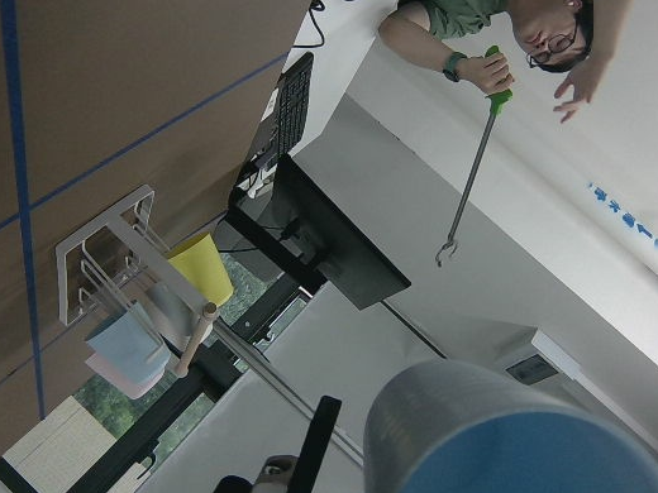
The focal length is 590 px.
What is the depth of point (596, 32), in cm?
133.3
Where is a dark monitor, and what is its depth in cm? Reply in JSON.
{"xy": [332, 244], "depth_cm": 114.0}
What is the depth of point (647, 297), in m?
2.44
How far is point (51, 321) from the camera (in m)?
0.80
